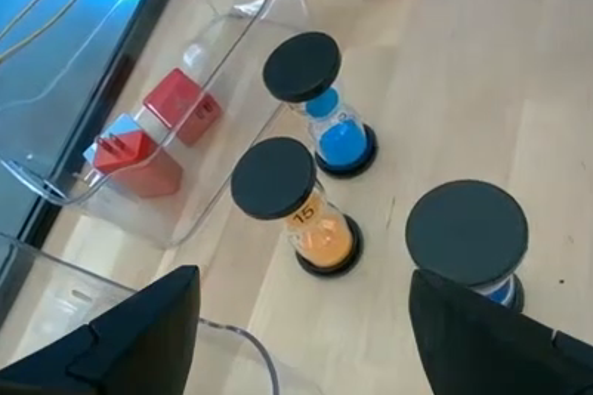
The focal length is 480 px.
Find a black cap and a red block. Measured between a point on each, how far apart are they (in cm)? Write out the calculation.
Black cap: pixel (275, 170), depth ≈ 24.8 cm
Red block: pixel (176, 93), depth ≈ 42.3 cm
Difference in the image plane ≈ 11.4 cm
Depth difference = 42.3 − 24.8 = 17.5 cm
Straight-line distance = √(difference in the image plane² + depth difference²) = √(11.4² + 17.5²) = 20.9 cm
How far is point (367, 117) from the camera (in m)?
0.359
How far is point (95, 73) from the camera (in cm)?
50.9
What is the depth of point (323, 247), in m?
0.297
